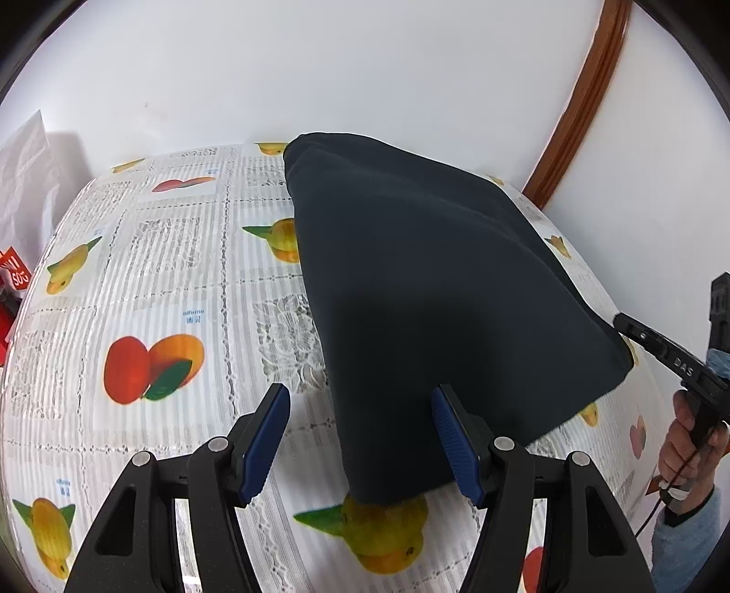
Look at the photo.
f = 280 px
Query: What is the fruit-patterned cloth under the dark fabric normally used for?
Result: Covering a table
Query: What is the depth value of the surface at (375, 215) in cm?
Result: 16.5 cm
Query: Estimate the camera's range to the surface at (299, 387). (Unit: cm)
Result: 16.4 cm
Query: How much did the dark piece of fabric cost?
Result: Can't tell from the photo
Query: How do the surface at (510, 278) and the surface at (429, 534) compare, which is closer to the camera?
Result: the surface at (429, 534)
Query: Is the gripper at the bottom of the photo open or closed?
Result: The gripper is open, with its two jaws spread apart.
Query: Determine whether the dark garment seen at (434, 283) is positioned at a distance of less than 8 cm from the camera. Reply YES or NO.
Result: NO
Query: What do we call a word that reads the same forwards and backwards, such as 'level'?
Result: A word that reads the same in both directions is called a palindrome.
